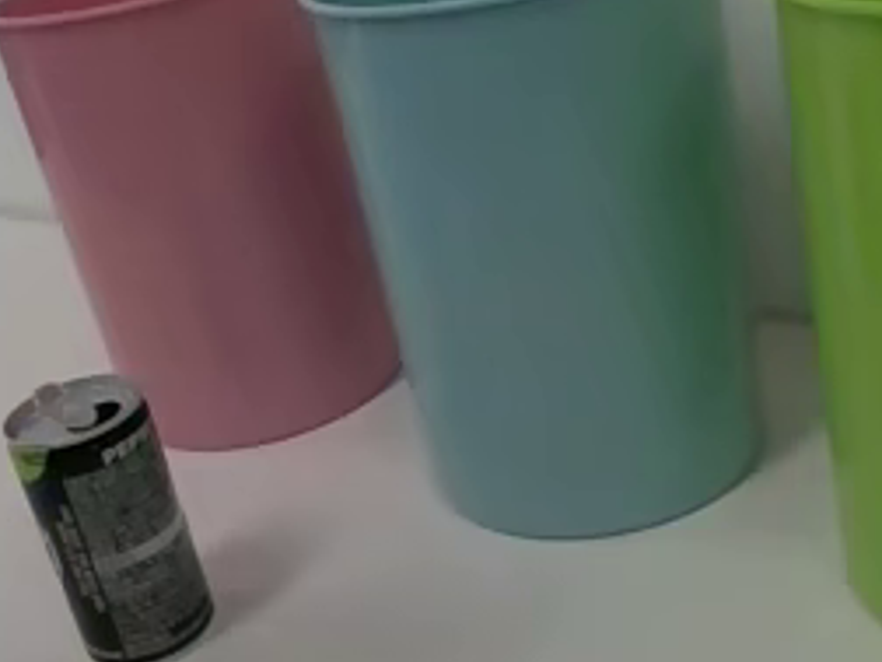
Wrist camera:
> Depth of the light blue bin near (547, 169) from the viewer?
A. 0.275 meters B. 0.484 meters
B
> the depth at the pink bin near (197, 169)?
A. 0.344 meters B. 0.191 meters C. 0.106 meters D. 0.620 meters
D
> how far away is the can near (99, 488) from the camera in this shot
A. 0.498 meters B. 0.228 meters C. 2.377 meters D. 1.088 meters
A
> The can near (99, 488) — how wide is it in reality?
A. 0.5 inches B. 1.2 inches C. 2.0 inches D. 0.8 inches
C
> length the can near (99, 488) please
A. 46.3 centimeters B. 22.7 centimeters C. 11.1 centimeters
C
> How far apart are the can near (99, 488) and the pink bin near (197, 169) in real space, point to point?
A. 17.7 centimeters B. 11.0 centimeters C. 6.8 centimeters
A
